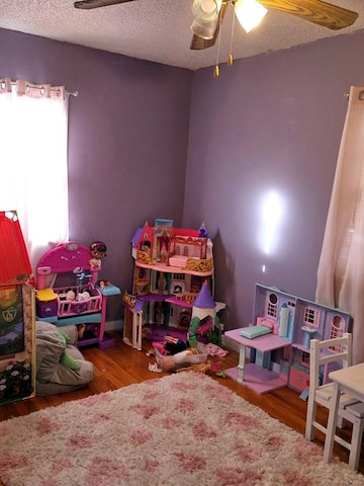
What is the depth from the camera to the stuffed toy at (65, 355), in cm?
288.5
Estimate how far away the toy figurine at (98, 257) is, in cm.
358.8
